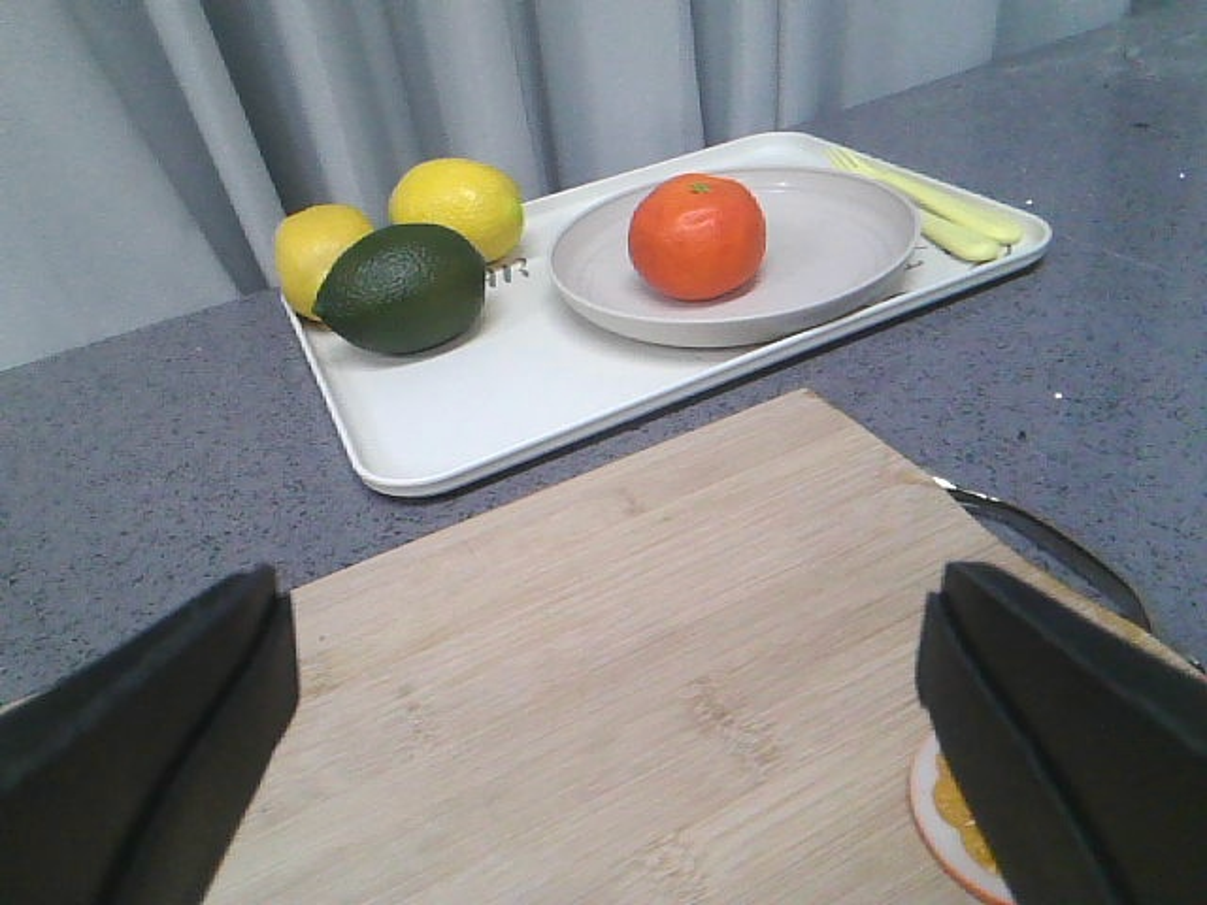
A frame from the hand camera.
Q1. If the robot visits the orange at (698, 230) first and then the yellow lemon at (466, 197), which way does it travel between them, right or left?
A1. left

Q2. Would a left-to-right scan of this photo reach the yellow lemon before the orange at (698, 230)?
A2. yes

